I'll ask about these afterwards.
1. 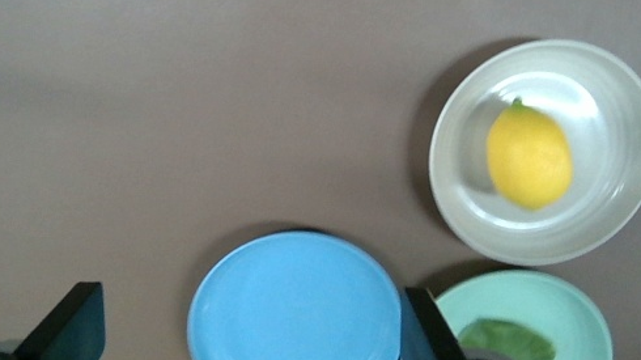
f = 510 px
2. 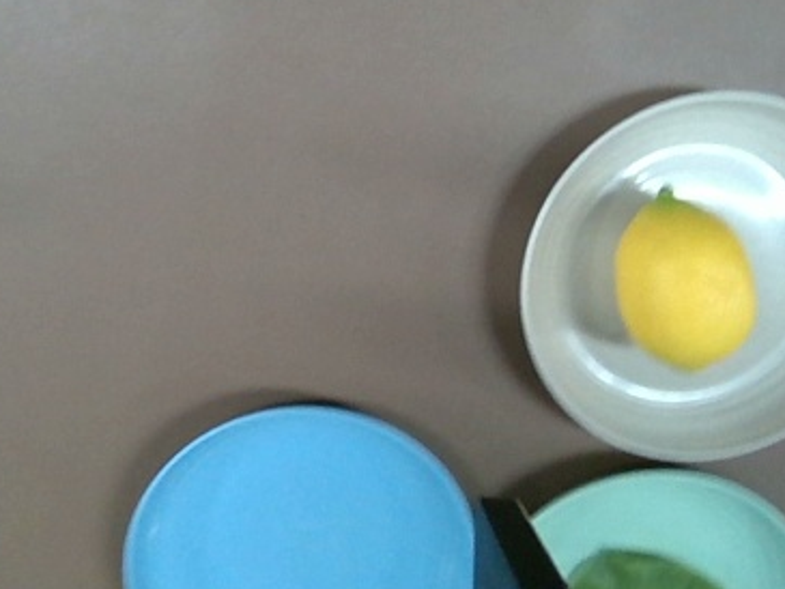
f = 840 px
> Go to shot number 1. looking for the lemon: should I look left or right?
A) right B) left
A
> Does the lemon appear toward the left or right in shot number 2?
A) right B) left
A
